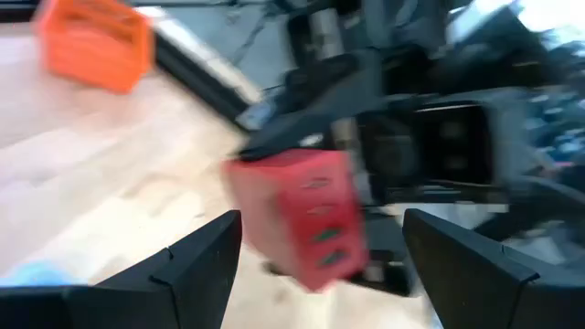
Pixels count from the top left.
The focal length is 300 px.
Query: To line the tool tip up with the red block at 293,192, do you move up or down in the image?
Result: up
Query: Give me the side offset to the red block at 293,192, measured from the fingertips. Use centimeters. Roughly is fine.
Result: left: 1 cm
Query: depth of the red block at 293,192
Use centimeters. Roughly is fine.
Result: 10 cm
